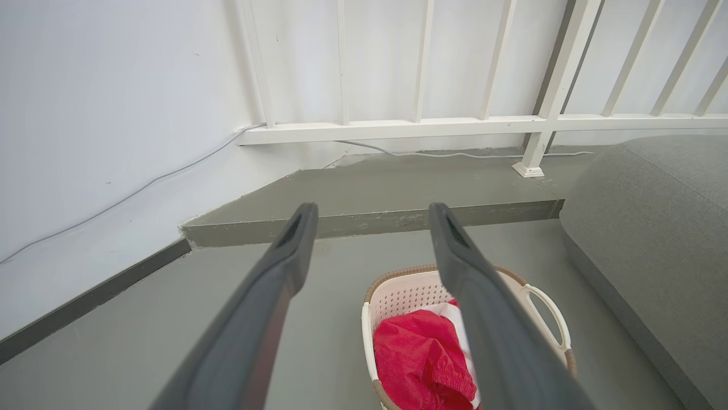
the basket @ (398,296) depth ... 50.1 cm
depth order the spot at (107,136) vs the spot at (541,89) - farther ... the spot at (541,89)
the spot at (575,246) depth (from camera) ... 59.2 cm
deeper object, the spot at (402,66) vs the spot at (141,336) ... the spot at (402,66)
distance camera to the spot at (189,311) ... 57.2 cm
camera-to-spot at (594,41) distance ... 81.9 cm
